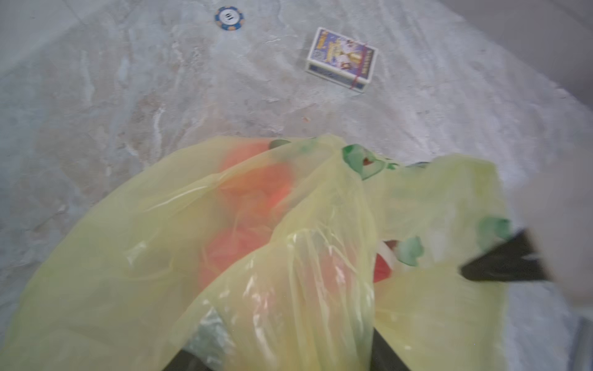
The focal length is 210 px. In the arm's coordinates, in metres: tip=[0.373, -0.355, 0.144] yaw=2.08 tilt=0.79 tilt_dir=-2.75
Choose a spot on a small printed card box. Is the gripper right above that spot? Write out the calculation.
Small printed card box: at (342, 59)
Spot straight below the gripper: (274, 285)
Offset right in the picture ≈ 0.088 m
Offset up in the picture ≈ 0.270 m
Picture right, in the arm's axes = (cos(yaw), sin(yaw)) = (cos(2.08), sin(2.08)) = (-0.487, 0.873)
Picture up, in the arm's axes = (-sin(yaw), cos(yaw)) = (-0.873, -0.487)
Move = offset right · picture right + offset up · picture up = 0.088 · (-0.487, 0.873) + 0.270 · (-0.873, -0.487) = (-0.279, -0.055) m
Goal = tip + move = (0.373, -0.355) + (-0.279, -0.055) = (0.094, -0.410) m
Length of the move = √((-0.279)² + (-0.055)²) = 0.284 m
Lined up (within 0.02 m)? 0.284 ≥ 0.02, so no
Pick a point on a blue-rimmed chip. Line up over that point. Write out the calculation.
Blue-rimmed chip: at (229, 19)
Spot straight below the gripper: (274, 285)
Offset right in the picture ≈ -0.070 m
Offset up in the picture ≈ 0.324 m
Picture right, in the arm's axes = (cos(yaw), sin(yaw)) = (cos(2.08), sin(2.08)) = (-0.487, 0.873)
Picture up, in the arm's axes = (-sin(yaw), cos(yaw)) = (-0.873, -0.487)
Move = offset right · picture right + offset up · picture up = -0.070 · (-0.487, 0.873) + 0.324 · (-0.873, -0.487) = (-0.249, -0.219) m
Goal = tip + move = (0.373, -0.355) + (-0.249, -0.219) = (0.124, -0.574) m
Length of the move = √((-0.249)² + (-0.219)²) = 0.332 m
Lined up before the move (within 0.02 m)? 0.332 ≥ 0.02, so no
